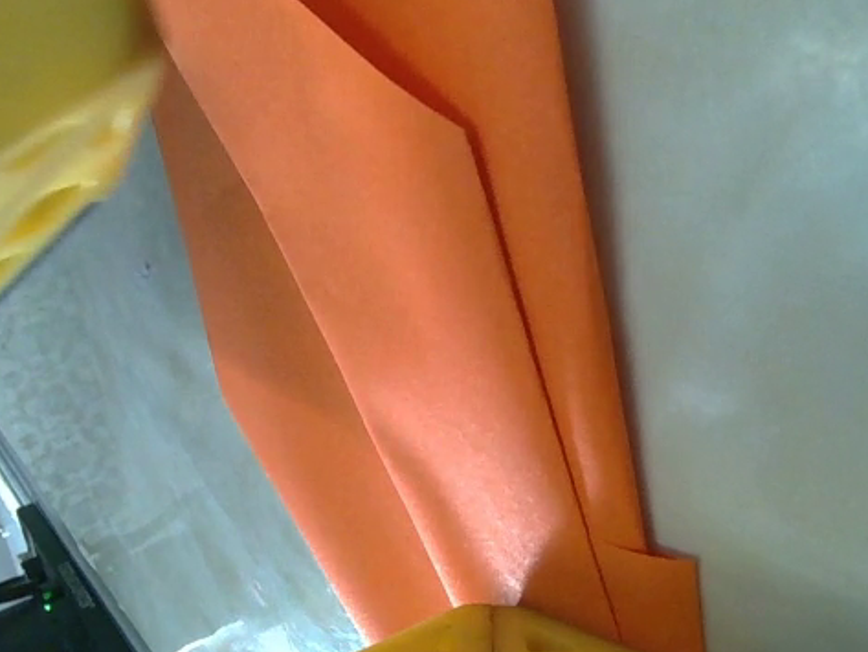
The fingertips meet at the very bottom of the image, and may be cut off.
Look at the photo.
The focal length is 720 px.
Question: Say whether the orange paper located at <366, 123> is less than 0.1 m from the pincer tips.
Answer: yep

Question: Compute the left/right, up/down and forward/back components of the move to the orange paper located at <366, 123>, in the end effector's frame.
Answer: 0.013 m left; 0.063 m up; 0.008 m forward

